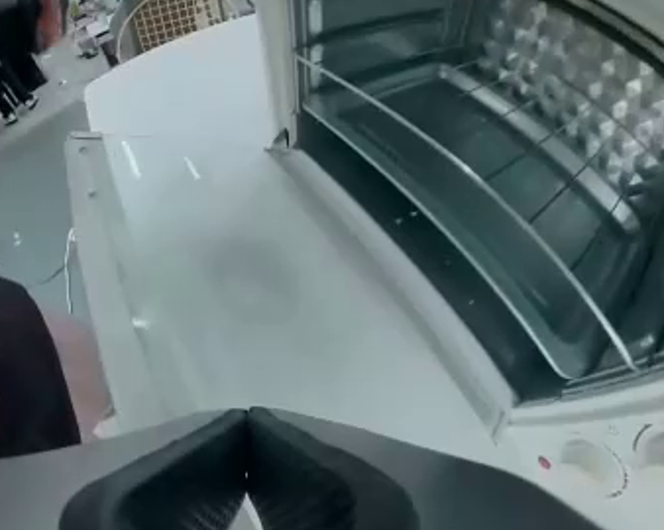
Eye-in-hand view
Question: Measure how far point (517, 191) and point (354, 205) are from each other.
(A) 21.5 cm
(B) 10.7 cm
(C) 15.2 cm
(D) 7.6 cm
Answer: C

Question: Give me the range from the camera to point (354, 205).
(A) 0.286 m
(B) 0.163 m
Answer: A

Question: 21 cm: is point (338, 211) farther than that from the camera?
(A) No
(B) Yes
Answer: B

